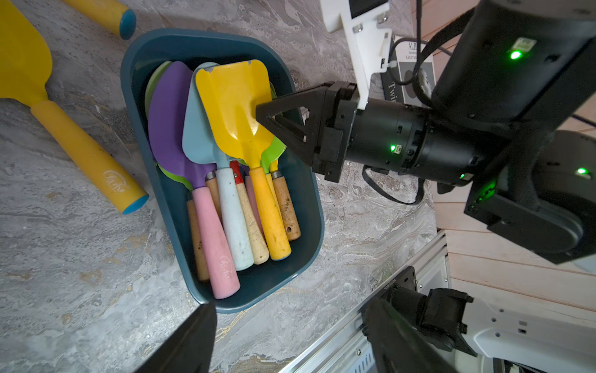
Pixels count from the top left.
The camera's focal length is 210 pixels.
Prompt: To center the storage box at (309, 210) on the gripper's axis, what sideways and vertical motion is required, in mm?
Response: right 22 mm and down 56 mm

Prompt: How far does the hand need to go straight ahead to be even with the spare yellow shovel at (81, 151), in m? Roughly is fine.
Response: 0.10 m

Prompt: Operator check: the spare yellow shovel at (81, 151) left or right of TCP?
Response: left

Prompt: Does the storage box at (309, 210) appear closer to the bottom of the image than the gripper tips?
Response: no

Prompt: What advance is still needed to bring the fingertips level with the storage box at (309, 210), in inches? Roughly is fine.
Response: 7 in

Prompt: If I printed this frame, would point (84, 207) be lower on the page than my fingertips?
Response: no

